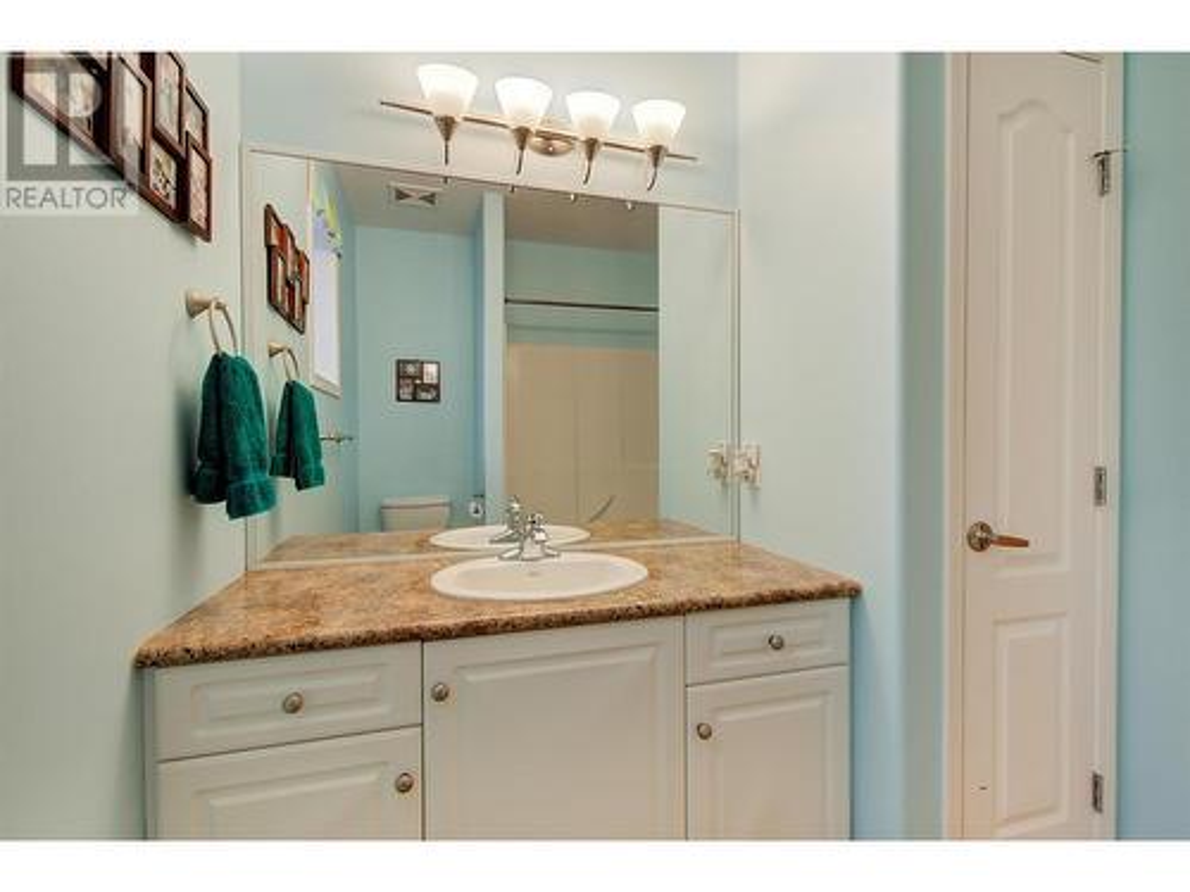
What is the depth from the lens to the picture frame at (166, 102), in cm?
99.6
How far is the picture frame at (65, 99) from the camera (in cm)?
76.7
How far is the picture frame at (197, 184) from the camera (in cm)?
112.3
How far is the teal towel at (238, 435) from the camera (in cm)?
106.7
